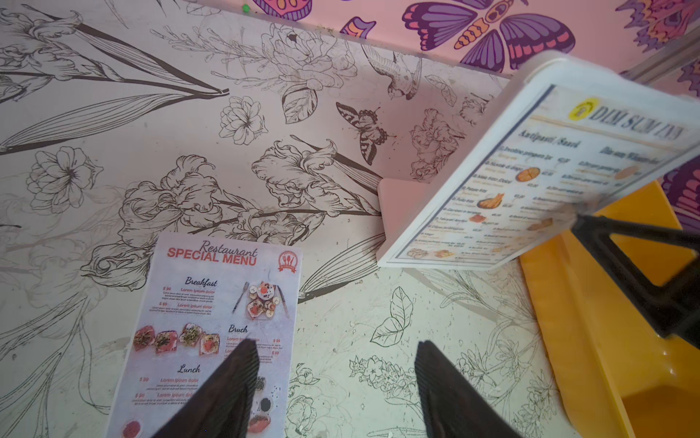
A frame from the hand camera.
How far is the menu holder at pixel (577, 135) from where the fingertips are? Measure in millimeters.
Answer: Around 188 millimeters
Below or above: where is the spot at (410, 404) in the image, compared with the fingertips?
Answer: Below
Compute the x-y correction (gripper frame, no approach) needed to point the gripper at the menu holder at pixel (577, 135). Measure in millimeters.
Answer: Right by 150 millimeters; up by 60 millimeters
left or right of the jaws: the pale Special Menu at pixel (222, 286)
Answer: Left
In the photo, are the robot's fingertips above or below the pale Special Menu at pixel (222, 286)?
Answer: Below
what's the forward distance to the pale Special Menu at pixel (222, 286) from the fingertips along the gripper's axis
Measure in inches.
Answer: Around 4.8 inches
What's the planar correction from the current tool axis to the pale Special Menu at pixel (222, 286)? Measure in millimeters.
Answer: Left by 112 millimeters; down by 78 millimeters
